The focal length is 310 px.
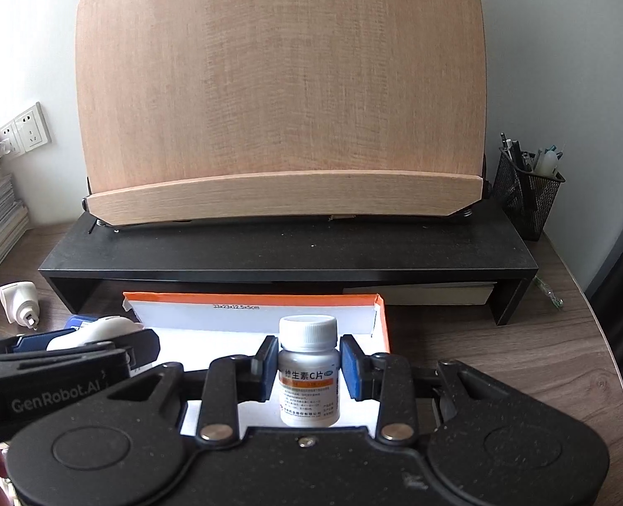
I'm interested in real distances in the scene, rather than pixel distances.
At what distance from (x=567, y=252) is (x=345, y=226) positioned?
19.76 inches

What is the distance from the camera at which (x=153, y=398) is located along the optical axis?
64mm

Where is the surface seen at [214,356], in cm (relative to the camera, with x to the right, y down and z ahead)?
(-8.4, 8.8, 24.6)

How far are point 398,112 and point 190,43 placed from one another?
18.3 centimetres

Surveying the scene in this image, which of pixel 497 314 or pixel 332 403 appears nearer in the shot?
pixel 332 403

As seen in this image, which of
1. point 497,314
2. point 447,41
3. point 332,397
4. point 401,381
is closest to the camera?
point 401,381

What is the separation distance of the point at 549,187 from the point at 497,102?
124mm

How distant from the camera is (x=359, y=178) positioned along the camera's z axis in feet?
0.77

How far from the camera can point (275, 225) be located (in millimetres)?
259

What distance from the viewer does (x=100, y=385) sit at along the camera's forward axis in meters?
0.08

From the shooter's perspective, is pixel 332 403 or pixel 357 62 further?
pixel 357 62

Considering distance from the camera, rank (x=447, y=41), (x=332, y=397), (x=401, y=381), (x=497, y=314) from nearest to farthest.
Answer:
(x=401, y=381)
(x=332, y=397)
(x=447, y=41)
(x=497, y=314)

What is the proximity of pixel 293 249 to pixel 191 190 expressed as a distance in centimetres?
10.4

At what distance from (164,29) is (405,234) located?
27.6 centimetres

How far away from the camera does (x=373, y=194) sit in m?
0.24

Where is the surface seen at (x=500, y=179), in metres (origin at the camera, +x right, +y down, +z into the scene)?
(0.250, -0.100, 0.347)

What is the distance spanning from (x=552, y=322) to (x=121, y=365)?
1.163 feet

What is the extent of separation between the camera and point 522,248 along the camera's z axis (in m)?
0.22

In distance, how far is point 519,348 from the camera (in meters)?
0.23

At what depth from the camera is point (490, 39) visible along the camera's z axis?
257 mm

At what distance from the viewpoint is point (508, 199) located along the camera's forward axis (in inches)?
13.22

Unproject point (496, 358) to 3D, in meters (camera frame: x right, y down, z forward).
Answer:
(0.164, 0.091, 0.226)
